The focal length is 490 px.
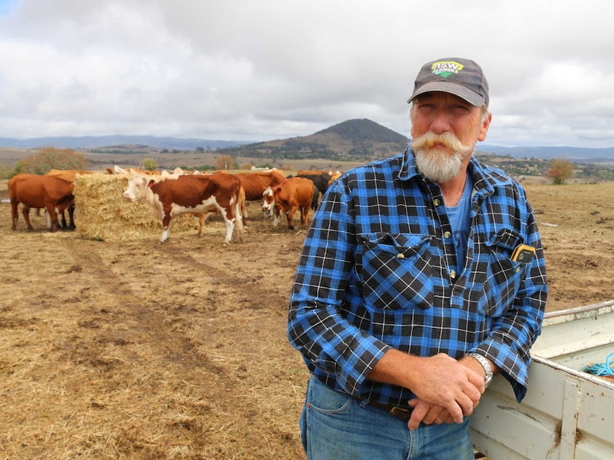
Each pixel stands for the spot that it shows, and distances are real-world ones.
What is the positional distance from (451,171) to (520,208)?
399 millimetres

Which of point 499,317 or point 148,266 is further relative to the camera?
point 148,266

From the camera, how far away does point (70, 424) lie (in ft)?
12.2

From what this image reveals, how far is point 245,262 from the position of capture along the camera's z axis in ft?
32.1

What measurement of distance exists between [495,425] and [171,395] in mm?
2936

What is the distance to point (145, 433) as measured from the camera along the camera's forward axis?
3655mm

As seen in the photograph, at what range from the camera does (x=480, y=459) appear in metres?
3.40

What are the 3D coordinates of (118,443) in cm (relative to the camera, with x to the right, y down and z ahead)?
(-136, 154, 352)

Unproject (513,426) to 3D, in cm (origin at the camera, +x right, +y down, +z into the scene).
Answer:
(87, 83, 206)

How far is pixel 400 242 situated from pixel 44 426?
3347 mm

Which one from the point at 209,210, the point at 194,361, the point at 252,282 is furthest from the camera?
the point at 209,210

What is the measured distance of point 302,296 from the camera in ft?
5.67

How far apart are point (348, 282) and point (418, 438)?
2.04 ft

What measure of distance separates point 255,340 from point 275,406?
4.86 ft

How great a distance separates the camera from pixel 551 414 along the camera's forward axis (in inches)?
76.1

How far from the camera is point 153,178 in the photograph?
1205 centimetres

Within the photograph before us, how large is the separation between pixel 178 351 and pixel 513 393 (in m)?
3.91

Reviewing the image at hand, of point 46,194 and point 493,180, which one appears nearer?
point 493,180

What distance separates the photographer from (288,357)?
16.7ft

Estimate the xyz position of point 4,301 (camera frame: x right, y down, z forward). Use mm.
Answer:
(-4220, 994, 6799)

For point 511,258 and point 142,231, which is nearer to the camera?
point 511,258

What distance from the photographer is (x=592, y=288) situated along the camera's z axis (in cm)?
791

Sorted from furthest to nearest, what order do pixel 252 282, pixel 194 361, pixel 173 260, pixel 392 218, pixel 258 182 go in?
pixel 258 182, pixel 173 260, pixel 252 282, pixel 194 361, pixel 392 218
